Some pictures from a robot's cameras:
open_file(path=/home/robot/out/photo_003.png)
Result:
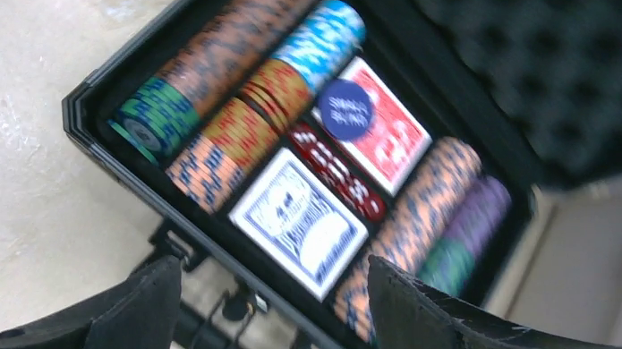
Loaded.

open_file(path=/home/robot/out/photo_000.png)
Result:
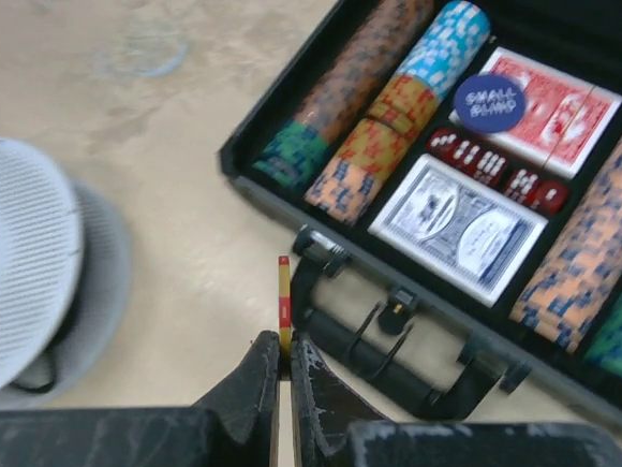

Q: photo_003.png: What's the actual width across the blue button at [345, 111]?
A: Looks like 44 millimetres.
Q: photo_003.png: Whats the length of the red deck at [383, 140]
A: 96 millimetres.
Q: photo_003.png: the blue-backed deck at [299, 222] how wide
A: Close to 66 millimetres.
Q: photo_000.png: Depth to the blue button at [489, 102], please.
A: It's roughly 318 millimetres from the lens.
